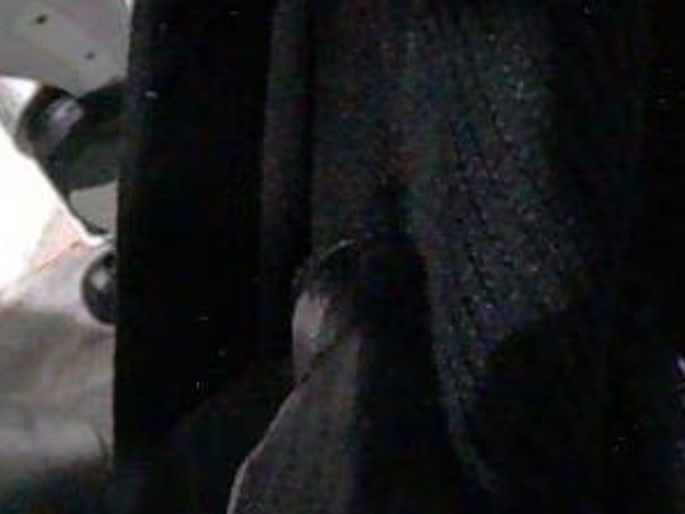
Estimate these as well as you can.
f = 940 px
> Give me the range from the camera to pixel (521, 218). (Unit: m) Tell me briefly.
Measured from the camera, pixel (521, 218) is 0.056 metres away.
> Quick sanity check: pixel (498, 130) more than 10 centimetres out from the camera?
no
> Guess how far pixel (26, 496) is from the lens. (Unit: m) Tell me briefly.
From where the picture was taken, pixel (26, 496) is about 0.251 metres away.
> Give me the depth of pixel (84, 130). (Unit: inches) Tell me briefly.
Pixel (84, 130) sits 18.6 inches from the camera.
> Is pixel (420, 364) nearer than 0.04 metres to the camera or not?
no
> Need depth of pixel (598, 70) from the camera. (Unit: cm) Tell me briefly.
From the lens, pixel (598, 70) is about 5.7 centimetres away.
